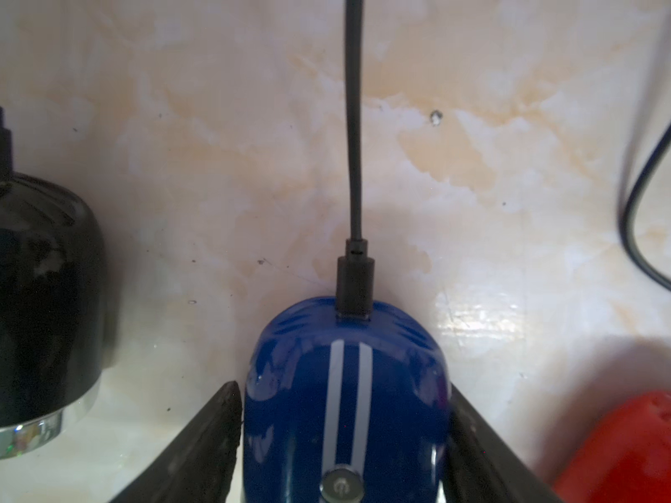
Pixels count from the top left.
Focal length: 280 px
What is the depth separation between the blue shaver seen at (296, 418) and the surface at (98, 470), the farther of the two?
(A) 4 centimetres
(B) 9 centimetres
A
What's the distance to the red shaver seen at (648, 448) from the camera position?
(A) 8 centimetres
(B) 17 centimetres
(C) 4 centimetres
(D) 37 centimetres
A
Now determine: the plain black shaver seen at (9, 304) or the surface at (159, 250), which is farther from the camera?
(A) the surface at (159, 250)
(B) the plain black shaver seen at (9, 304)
A
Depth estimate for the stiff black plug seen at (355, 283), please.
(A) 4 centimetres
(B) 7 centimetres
B
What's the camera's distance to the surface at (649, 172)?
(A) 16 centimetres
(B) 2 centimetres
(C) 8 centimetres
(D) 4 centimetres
C
